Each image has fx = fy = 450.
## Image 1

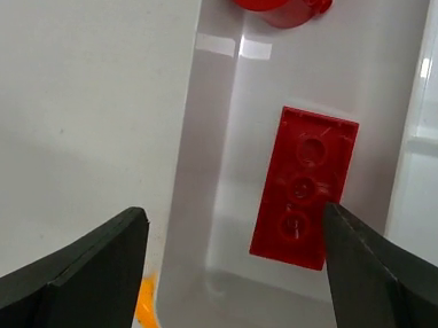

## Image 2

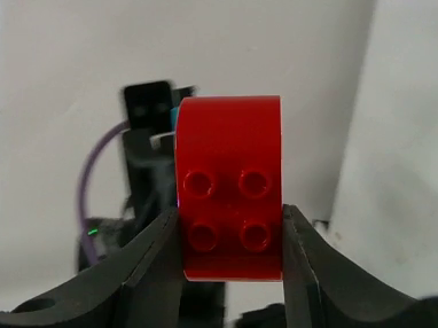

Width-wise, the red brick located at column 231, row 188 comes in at 1.2 inches.
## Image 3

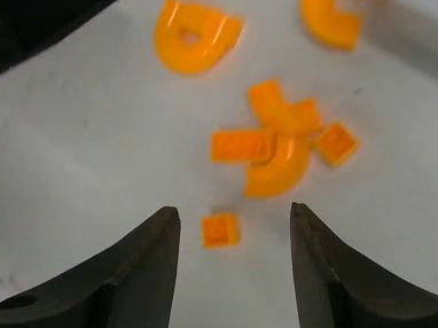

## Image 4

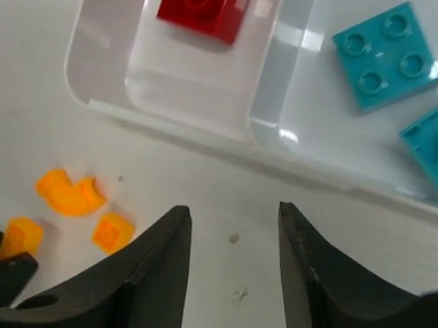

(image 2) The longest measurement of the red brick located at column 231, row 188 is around 2.2 inches.
